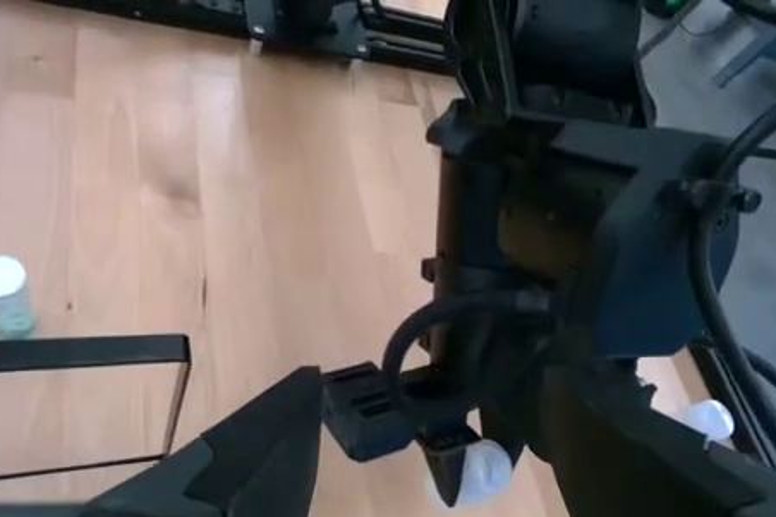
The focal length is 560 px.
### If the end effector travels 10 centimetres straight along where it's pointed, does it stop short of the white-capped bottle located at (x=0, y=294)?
Yes

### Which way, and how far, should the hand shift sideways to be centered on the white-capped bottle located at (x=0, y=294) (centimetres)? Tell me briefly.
Approximately 21.1 centimetres left.

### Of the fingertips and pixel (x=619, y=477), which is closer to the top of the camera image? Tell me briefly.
The fingertips are nearer the top of the camera image than pixel (x=619, y=477).

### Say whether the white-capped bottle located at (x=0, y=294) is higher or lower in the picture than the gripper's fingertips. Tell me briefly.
In the picture, the white-capped bottle located at (x=0, y=294) appears higher than the gripper's fingertips.

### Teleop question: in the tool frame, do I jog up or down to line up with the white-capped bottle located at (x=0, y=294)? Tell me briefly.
It's down in the gripper's frame.

